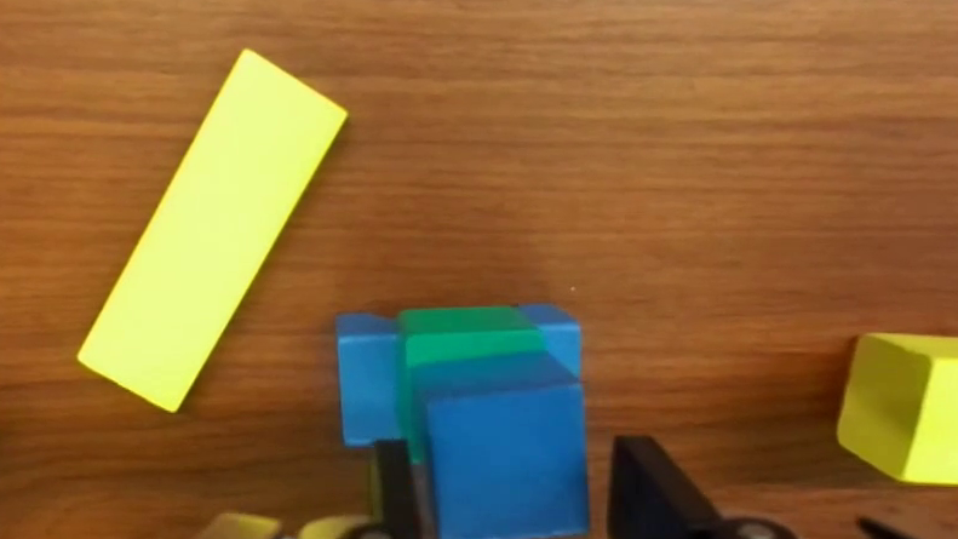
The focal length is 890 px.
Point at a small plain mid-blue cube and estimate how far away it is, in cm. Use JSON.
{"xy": [500, 401], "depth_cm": 16.2}
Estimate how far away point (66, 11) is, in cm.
22.0
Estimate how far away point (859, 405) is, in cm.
21.2
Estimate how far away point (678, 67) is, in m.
0.228
